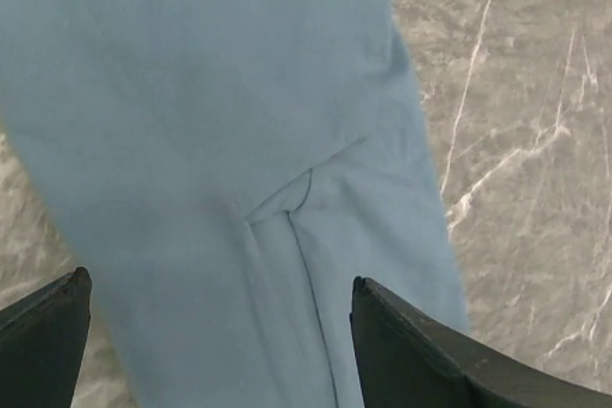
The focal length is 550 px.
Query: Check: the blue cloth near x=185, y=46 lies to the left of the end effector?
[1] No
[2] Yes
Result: [2] Yes
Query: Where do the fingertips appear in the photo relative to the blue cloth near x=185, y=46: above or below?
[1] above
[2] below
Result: [2] below
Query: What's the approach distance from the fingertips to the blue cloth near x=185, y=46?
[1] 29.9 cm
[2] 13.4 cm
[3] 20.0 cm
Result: [3] 20.0 cm
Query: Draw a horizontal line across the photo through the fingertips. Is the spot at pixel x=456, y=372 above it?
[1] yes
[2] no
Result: [2] no
